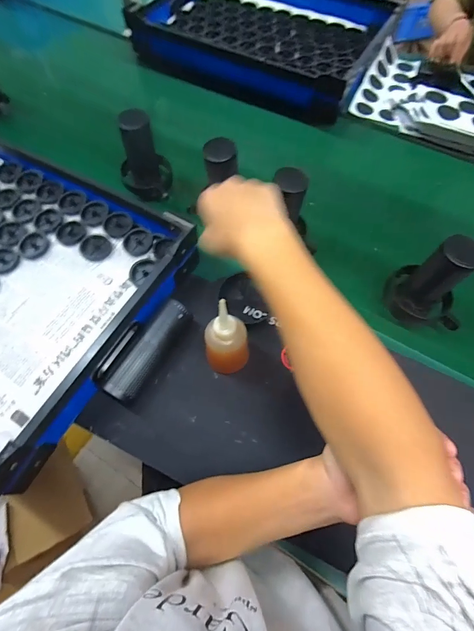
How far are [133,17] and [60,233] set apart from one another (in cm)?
69.9

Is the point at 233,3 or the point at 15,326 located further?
the point at 233,3

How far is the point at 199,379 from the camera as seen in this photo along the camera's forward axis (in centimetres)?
51.8

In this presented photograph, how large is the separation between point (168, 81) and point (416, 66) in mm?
719

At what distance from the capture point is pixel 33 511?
0.830 metres

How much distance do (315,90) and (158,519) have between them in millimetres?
912

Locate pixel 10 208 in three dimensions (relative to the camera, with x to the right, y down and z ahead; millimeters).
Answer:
(-437, -207, 650)

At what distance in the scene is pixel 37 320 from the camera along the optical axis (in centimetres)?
53.5

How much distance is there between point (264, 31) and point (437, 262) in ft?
3.045

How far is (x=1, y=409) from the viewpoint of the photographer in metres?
0.478

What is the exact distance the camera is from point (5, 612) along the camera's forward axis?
20.9 cm

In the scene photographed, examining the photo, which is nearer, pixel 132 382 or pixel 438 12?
pixel 132 382

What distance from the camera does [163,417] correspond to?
50.3cm

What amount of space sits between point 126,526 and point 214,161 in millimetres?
499

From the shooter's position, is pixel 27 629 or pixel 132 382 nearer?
pixel 27 629

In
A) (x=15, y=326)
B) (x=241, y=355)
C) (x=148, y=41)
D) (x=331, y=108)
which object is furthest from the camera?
(x=148, y=41)

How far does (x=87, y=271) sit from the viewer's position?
0.574 metres

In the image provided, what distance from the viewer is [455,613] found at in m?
0.185

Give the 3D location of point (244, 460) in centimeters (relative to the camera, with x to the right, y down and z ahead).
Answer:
(1.1, 20.6, 47.3)

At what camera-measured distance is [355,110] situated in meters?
0.819

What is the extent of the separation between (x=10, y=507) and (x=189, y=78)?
1.241 metres

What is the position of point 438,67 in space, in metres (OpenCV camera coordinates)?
(0.537, -0.660, 0.881)

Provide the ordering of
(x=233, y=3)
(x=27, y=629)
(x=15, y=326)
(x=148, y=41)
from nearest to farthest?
(x=27, y=629) → (x=15, y=326) → (x=148, y=41) → (x=233, y=3)
